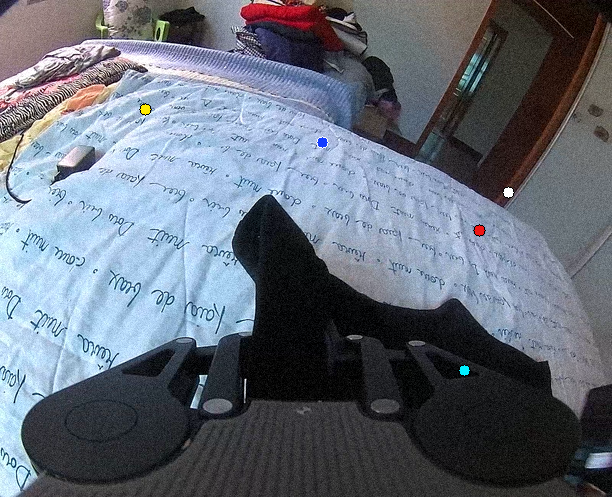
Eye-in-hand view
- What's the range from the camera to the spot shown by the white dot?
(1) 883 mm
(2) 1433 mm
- (2)
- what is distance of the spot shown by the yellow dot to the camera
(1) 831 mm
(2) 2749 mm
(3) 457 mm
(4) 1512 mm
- (3)
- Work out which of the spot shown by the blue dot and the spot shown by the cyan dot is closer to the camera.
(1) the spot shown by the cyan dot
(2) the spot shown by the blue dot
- (1)
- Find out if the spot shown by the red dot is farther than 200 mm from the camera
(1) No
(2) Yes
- (2)
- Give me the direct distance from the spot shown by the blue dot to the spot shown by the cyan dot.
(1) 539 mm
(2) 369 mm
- (1)
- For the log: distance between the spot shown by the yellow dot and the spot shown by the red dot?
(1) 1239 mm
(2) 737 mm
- (2)
